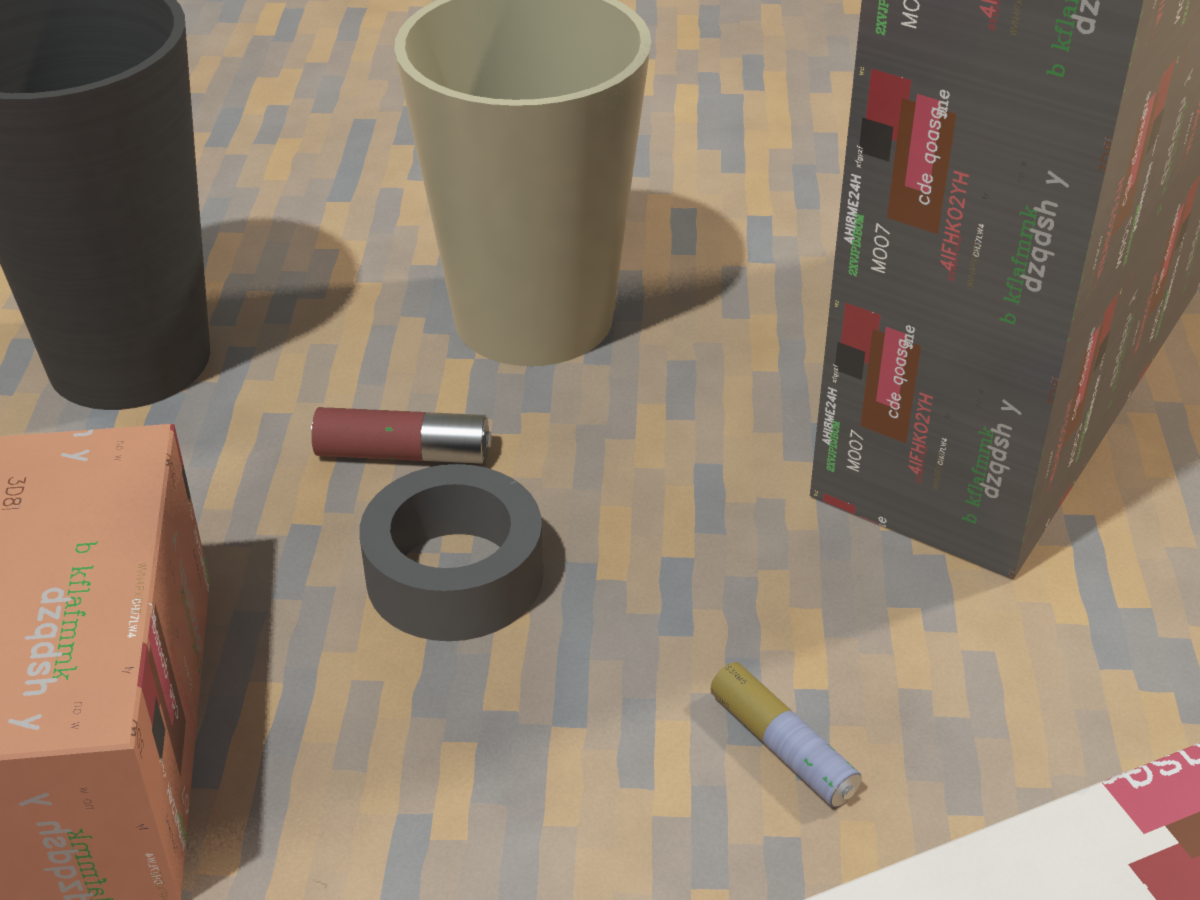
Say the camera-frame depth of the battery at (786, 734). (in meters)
0.405 meters
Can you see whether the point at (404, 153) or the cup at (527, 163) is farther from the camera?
The point at (404, 153)
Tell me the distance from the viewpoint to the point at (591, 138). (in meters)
0.470 meters
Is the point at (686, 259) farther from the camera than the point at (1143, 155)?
Yep
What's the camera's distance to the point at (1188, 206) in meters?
0.481 meters
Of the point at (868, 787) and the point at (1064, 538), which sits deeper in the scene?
The point at (1064, 538)
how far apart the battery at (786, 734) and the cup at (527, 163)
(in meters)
0.174 meters
